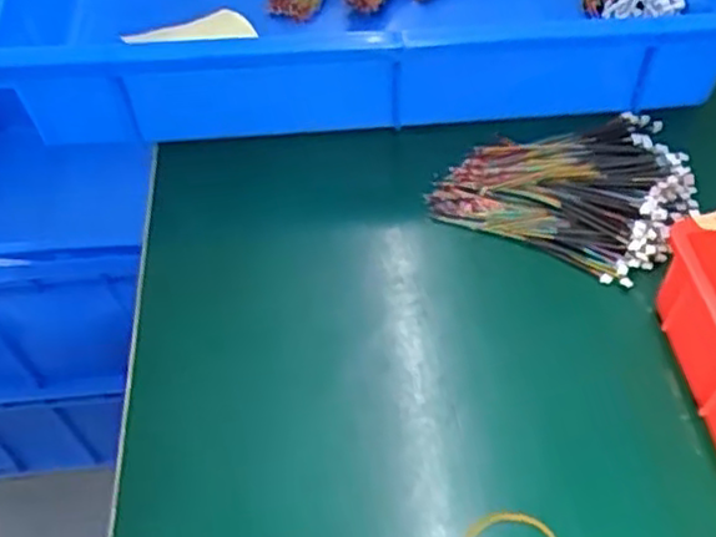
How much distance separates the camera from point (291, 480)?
1.196 ft

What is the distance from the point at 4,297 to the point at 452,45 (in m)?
0.584

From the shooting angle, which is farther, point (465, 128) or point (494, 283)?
point (465, 128)

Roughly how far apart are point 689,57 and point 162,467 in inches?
14.36

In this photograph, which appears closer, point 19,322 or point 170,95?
point 170,95

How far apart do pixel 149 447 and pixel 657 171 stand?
302 mm

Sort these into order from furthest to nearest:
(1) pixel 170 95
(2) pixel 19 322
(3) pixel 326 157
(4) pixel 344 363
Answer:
(2) pixel 19 322
(3) pixel 326 157
(1) pixel 170 95
(4) pixel 344 363

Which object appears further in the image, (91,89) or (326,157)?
(326,157)

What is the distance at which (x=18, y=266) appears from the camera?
0.836 meters

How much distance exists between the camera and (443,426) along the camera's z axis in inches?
15.00

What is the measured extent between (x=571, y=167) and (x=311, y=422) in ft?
0.691

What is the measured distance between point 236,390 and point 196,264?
0.084 m

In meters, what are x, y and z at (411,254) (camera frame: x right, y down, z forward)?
(0.029, -0.008, 0.439)

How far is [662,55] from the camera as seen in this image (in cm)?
45.2

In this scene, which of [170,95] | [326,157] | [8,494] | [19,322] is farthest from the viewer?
[8,494]

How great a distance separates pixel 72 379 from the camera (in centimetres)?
96.3

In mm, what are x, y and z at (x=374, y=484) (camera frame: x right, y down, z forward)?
(8, 94, 360)

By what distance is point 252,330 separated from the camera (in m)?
0.409

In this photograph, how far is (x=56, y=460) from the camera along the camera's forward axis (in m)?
1.150

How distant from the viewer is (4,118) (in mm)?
1014

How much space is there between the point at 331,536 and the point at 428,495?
0.045m

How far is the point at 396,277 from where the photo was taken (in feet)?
1.403

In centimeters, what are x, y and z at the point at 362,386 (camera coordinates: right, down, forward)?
(0.3, 5.6, 38.7)
